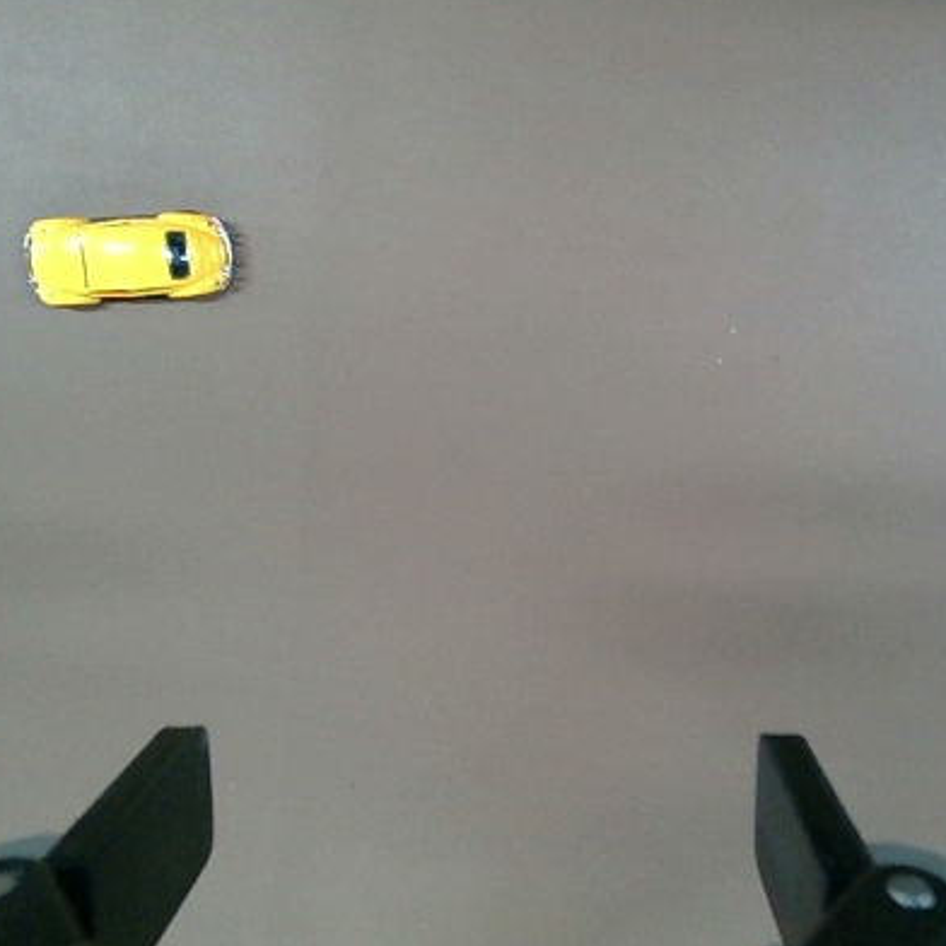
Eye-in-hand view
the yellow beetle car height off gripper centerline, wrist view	0.11 m up.
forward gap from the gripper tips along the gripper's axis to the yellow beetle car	0.35 m.
